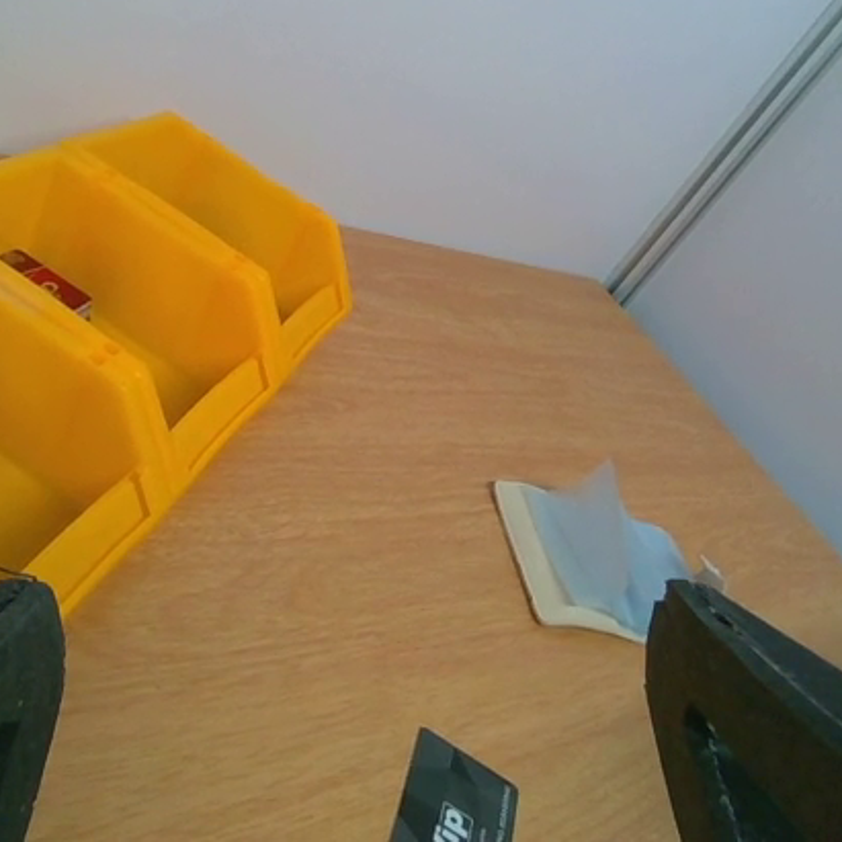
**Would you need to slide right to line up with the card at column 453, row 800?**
yes

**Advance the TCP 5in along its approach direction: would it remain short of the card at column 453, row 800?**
yes

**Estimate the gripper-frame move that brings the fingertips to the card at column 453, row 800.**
1.7in right, 10.1in down, 6.1in forward

